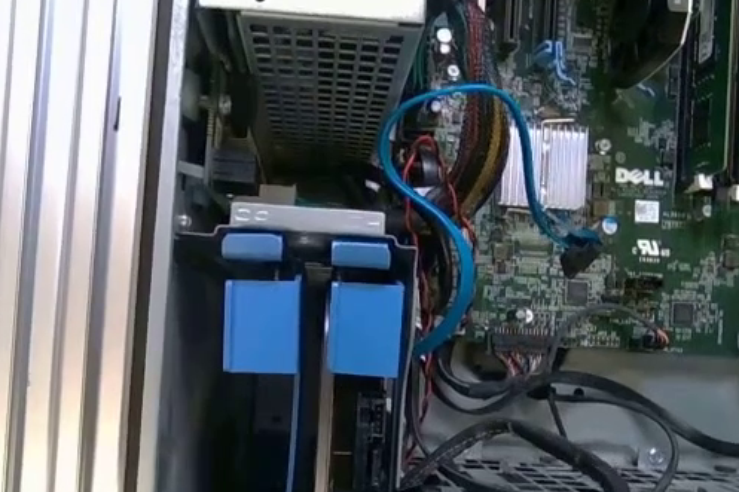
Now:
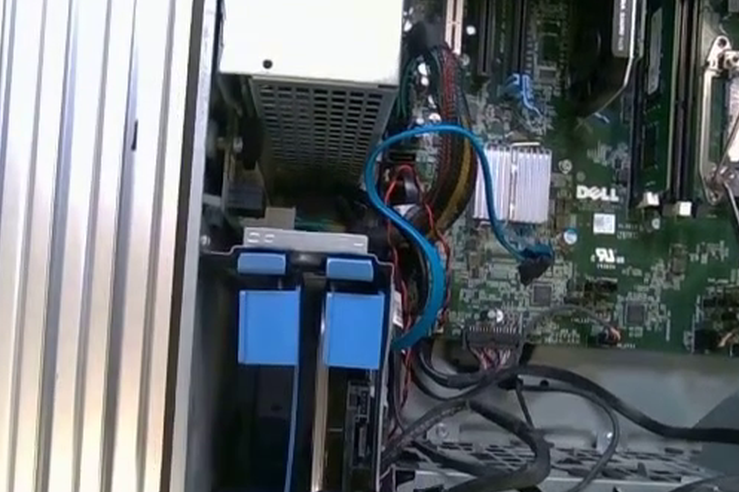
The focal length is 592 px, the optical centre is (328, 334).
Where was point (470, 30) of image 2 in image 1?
out of view
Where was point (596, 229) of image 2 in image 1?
[638, 218]
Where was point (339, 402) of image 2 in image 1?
[348, 418]
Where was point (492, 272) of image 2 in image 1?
[521, 267]
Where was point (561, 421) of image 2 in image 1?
[598, 435]
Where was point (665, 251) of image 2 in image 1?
[716, 243]
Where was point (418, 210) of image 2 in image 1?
[439, 192]
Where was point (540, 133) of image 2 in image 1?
[574, 108]
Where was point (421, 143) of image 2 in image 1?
[440, 120]
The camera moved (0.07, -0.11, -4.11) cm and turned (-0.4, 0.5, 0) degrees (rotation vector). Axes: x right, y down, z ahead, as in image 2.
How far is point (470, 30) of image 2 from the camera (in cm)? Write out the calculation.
In image 1: out of view, so can't triangulate
Depth ~ 33.6 cm
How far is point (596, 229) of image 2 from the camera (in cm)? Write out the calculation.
In image 1: (638, 218)
Lens distortion: small
With the camera's turn undone = (638, 218) rotated by (0.4, -0.5, 0) degrees = (632, 214)
Shift in x = 632 - 596 = 36 px
Pixels from centre = 632 - 328 = 304 px
Depth = (focal length * move right - pixels from centre * move ahead) / shift = (592 * 0.07 - 304 * (-4.11)) / 36 = (41.44 - (-1249.44)) / 36 = 1290.88 / 36 = 35.9 cm
